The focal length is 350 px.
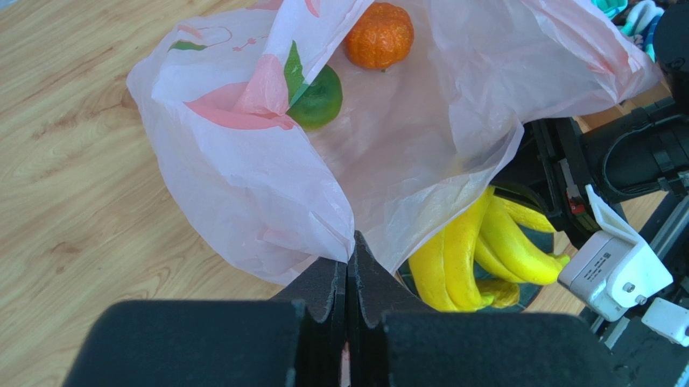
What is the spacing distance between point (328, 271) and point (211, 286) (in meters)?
0.304

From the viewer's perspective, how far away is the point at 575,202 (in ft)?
0.750

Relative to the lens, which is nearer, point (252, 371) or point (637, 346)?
point (252, 371)

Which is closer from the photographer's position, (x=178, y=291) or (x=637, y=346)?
(x=178, y=291)

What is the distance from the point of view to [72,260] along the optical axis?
34.0 cm

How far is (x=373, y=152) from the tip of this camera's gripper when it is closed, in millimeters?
262

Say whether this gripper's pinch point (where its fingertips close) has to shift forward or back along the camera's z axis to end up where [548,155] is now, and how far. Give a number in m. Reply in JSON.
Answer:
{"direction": "forward", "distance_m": 0.103}

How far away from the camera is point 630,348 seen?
44.7 centimetres

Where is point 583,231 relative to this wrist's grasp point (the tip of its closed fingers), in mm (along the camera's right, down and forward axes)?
(164, 6, 92)

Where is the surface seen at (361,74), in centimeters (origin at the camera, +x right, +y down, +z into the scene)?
(1.5, -15.0, 42.7)

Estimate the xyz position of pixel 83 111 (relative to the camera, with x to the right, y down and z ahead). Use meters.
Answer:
(-0.279, -0.090, 0.363)

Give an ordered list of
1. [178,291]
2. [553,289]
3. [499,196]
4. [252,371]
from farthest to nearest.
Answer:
[553,289] → [178,291] → [499,196] → [252,371]

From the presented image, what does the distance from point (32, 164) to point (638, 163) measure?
1.699 ft

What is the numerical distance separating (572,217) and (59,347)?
17.85 inches

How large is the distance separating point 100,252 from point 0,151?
13.9cm

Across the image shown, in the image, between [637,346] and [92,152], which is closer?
[92,152]

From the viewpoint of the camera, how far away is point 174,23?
396mm

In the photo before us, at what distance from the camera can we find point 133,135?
14.55 inches

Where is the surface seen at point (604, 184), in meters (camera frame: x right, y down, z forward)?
(0.170, -0.008, 0.230)

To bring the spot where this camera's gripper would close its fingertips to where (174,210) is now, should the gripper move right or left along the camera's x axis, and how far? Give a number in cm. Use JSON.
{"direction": "left", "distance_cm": 18.3}

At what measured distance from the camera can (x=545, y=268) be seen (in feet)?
1.116

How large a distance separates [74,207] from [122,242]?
0.193 feet

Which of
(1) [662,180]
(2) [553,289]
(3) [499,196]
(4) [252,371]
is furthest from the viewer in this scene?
(2) [553,289]

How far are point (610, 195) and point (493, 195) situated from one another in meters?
0.108

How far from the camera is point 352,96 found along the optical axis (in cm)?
42.1

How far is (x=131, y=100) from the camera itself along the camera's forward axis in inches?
14.72

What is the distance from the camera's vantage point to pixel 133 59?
0.381 meters
